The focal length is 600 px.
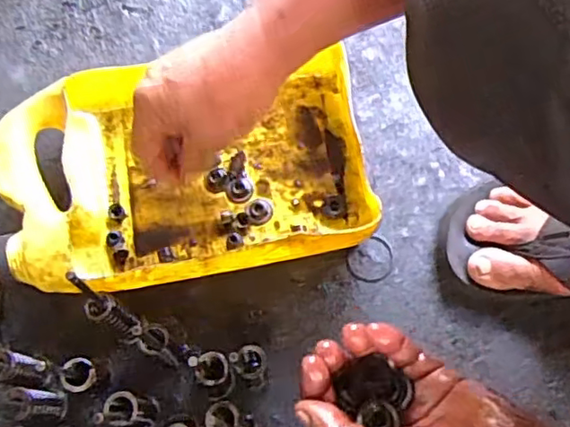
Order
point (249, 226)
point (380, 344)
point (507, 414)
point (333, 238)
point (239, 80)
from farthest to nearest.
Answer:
point (249, 226), point (333, 238), point (239, 80), point (380, 344), point (507, 414)

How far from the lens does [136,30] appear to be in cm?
58.3

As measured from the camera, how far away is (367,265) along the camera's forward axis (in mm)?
494

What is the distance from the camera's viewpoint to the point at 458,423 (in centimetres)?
29.0

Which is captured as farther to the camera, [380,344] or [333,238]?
[333,238]

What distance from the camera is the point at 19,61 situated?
572mm

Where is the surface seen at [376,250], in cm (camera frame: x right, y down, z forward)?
(7.6, 3.1, 49.8)

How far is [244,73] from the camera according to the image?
1.124 ft

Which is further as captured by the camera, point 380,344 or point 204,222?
point 204,222

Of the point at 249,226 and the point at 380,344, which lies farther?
the point at 249,226

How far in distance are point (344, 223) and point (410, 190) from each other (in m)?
0.07

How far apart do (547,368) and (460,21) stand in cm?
36.7

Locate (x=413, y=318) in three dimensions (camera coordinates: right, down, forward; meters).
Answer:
(0.103, 0.084, 0.480)

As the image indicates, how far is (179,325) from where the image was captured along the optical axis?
47.4cm

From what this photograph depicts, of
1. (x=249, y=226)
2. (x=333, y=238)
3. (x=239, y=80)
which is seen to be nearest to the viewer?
(x=239, y=80)

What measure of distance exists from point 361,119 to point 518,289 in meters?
0.20

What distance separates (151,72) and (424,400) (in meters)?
0.25

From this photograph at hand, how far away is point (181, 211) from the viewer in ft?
1.68

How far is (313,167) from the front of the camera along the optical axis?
1.719ft

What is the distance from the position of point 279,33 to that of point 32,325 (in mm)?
314

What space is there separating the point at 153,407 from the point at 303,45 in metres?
0.30

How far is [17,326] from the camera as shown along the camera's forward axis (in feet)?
1.58

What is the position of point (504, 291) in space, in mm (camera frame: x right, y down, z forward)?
(174, 62, 472)
